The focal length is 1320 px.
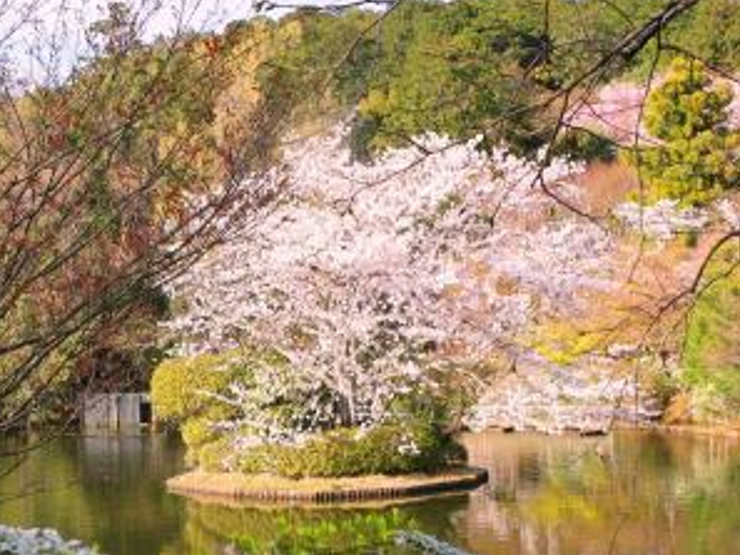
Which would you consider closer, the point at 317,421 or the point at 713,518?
the point at 713,518

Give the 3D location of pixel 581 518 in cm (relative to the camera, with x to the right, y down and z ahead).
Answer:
(190, 219, 1221)

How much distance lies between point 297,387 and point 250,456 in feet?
3.10

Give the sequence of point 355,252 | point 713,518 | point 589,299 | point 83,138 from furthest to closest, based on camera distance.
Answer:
point 589,299 > point 355,252 > point 713,518 > point 83,138

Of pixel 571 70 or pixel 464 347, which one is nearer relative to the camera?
pixel 571 70

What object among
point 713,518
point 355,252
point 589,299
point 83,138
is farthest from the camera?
point 589,299

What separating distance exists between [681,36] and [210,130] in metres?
22.4

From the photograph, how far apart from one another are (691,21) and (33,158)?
23796mm

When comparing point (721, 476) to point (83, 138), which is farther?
point (721, 476)

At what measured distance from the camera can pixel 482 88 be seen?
3.54 m

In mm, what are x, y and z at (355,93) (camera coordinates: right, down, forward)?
(-289, -3263, 23826)

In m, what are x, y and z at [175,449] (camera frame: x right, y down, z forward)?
(-2.62, 2.33, 17.68)

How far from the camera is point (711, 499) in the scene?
13.1 m

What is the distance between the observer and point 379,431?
14.2 metres

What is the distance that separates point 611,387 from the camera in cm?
1357

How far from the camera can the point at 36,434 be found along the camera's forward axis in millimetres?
4487

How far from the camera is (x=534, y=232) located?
17036 mm

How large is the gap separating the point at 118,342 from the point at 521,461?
12765 millimetres

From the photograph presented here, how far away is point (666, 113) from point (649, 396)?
19.4ft

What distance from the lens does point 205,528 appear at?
468 inches

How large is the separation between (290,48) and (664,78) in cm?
2030

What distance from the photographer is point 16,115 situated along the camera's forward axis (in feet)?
11.7

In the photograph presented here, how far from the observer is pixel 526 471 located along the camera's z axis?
15.6m
